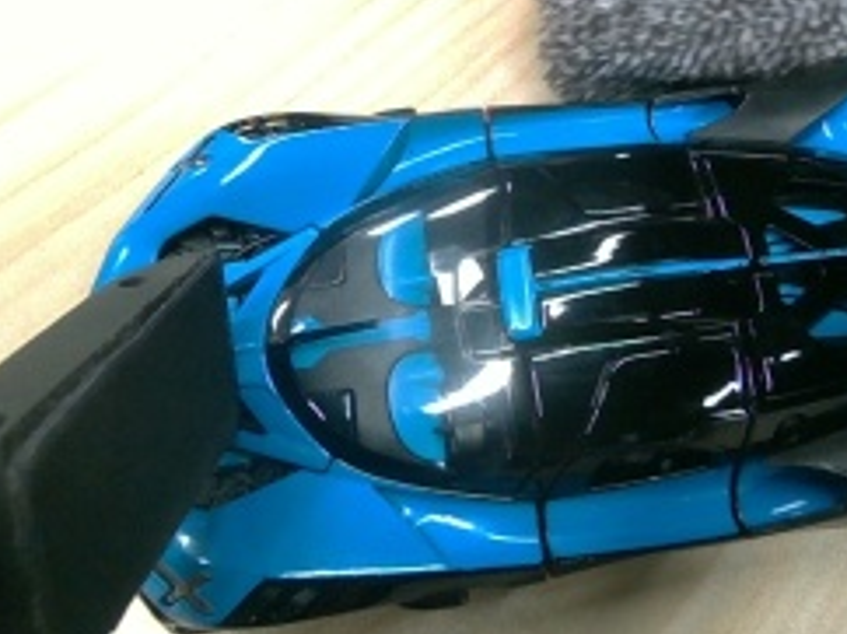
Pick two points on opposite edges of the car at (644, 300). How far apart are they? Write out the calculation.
Physical size ≈ 6.2 cm
Opposite edges: (619, 102), (675, 543)
Apparent size = √((675 - 619)² + (543 - 102)²) = 445 px
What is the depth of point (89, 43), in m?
0.14
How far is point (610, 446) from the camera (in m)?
0.09
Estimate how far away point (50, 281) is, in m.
0.12
